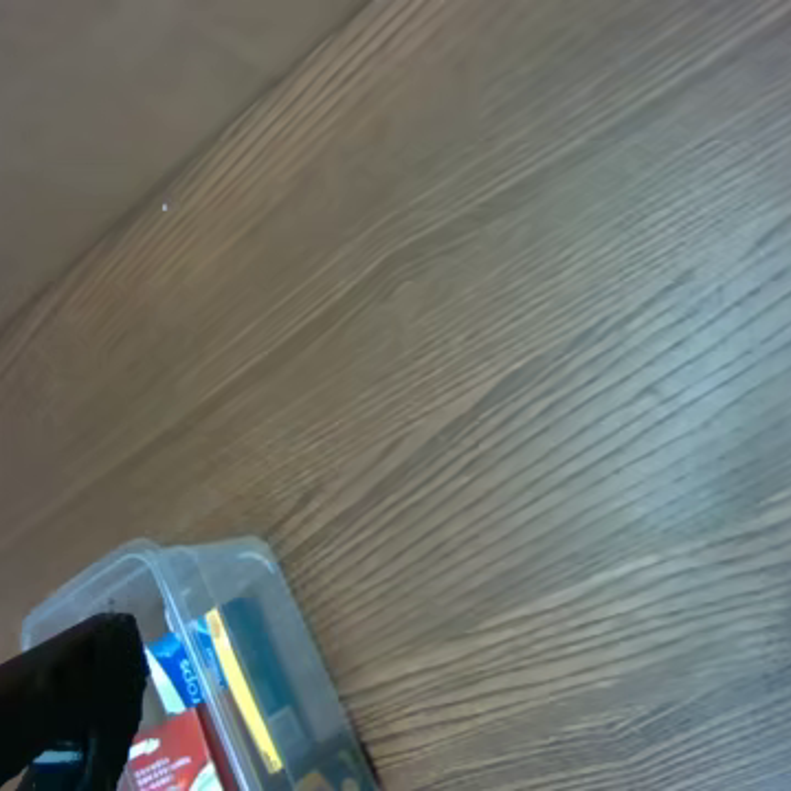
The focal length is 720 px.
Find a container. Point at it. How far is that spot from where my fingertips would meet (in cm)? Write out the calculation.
Where the fingertips would meet: at (471, 654), depth ≈ 9.5 cm
Container: at (198, 592), depth ≈ 41.5 cm
Forward = object depth − fingertip depth = 41.5 − 9.5 = 32.0 cm
Right of the fingertips ≈ -16.0 cm
Down from the fingertips ≈ 8.2 cm
Distance = √(forward² + right² + down²) = √(32.0² + (-16.0)² + 8.2²) = 36.7 cm
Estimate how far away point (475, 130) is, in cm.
41.3
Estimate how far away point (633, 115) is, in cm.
37.4
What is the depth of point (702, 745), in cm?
35.7
